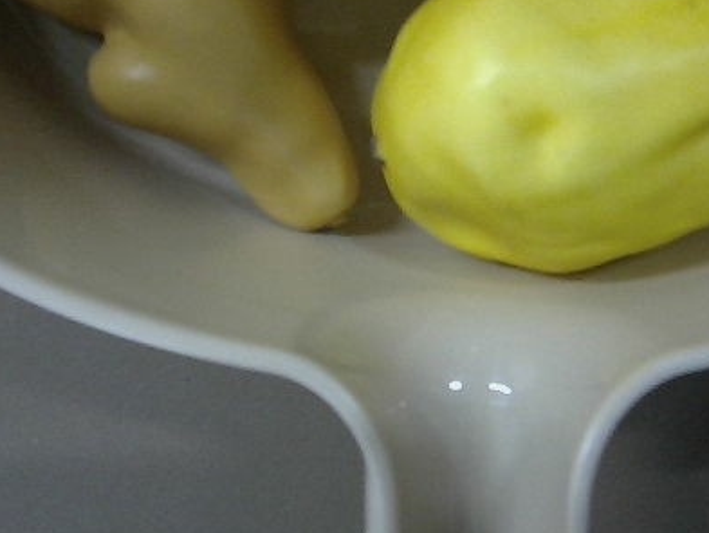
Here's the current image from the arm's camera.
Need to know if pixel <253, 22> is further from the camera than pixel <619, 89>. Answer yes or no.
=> Yes.
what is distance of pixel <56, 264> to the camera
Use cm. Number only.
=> 13.2
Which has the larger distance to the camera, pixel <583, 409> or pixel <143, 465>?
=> pixel <143, 465>
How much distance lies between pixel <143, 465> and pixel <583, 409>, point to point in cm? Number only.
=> 10.1
